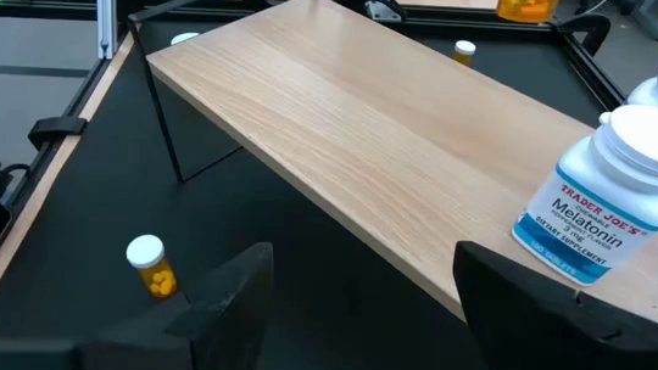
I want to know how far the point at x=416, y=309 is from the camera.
34.6cm.

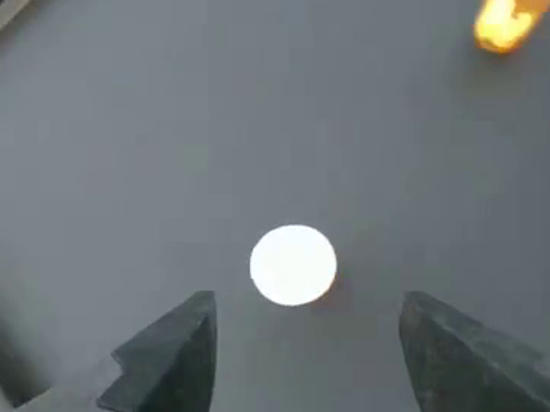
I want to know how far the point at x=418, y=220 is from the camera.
22.2cm.

